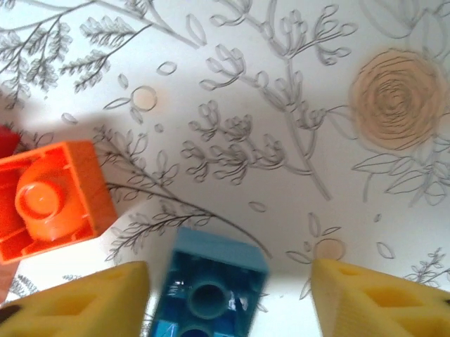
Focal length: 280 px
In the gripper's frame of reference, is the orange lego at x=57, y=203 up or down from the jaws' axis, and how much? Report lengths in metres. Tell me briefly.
That's 0.026 m up, gripper frame.

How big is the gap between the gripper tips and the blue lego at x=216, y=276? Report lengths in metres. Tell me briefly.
Around 0.011 m to the blue lego at x=216, y=276.

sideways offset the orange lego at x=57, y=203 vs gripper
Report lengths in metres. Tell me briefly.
Best guess: 0.055 m left.

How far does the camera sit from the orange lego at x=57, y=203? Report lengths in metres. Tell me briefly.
Roughly 0.086 m from the viewpoint.

